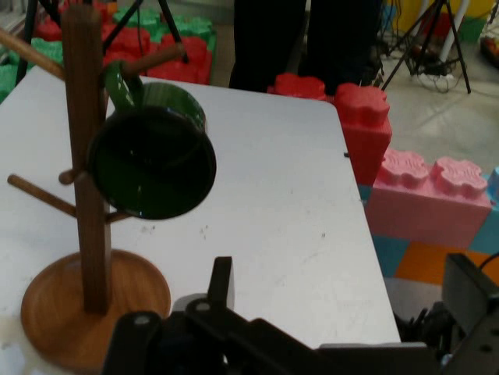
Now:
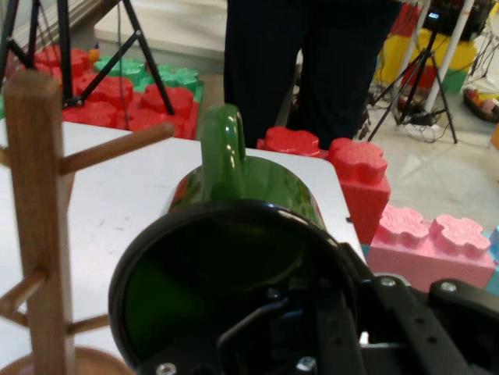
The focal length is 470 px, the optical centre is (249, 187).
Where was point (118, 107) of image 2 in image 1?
[136, 57]
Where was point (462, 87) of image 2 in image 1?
[480, 36]
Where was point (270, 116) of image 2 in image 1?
[279, 63]
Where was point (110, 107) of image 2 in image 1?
[129, 57]
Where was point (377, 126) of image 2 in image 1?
[390, 76]
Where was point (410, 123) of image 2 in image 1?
[424, 72]
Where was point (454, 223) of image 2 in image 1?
[454, 165]
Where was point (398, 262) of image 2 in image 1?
[399, 202]
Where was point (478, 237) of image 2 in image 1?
[476, 178]
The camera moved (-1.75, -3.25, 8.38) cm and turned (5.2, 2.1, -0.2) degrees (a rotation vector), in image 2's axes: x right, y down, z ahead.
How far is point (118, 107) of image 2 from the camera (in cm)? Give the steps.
Same point in image 1: (136, 57)
Lens distortion: small
Without the rotation = (136, 57) rotated by (-5.2, -2.1, 0.2) degrees = (121, 101)
Shift in y = 101 − 107 = -6 px, too small to triangulate
Estimated depth ≈ 110.5 cm
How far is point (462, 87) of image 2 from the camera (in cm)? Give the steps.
Same point in image 1: (480, 36)
Lens distortion: small
Without the rotation = (480, 36) rotated by (-5.2, -2.1, 0.2) degrees = (454, 85)
Shift in x = 454 − 462 = -8 px, too small to triangulate
Estimated depth ≈ 330.9 cm
